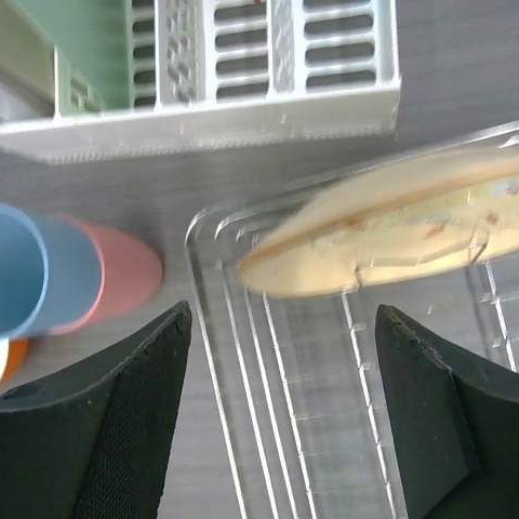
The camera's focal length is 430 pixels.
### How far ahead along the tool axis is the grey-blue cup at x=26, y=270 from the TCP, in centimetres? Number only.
10.5

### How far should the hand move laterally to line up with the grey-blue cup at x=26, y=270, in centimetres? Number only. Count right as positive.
-18.7

